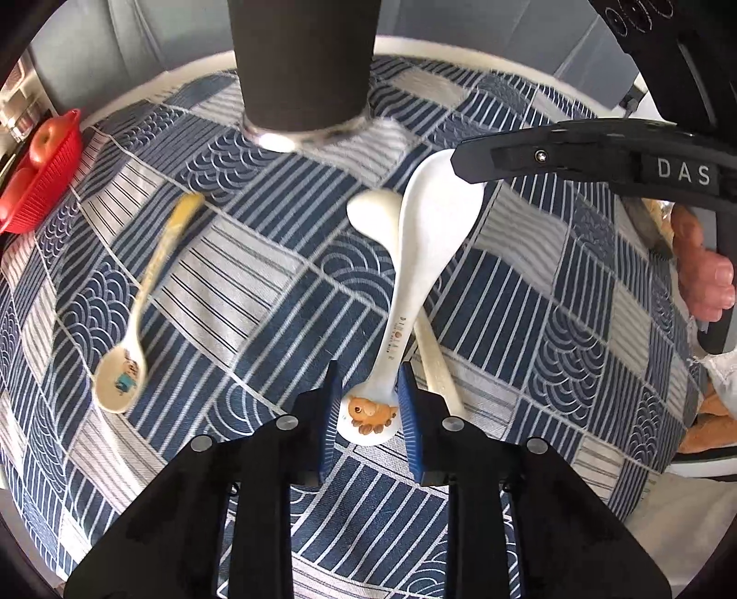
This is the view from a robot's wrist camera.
(1) camera to the white spoon at 418,259 distance pls
Measure in mm. Number only.
Solution: 125
(2) So how far away from us is point 177,185 in this picture, in mm? Number only.
Solution: 168
(3) depth from camera for point 391,367
Measure in mm. Number only.
Solution: 123
(4) What's the depth of point 577,378 in this frame, in mm? Number only.
Solution: 155
(5) In three-dimensional space, how far apart are the white spoon at 418,259 and point 573,235, in mm? Number only.
Solution: 175
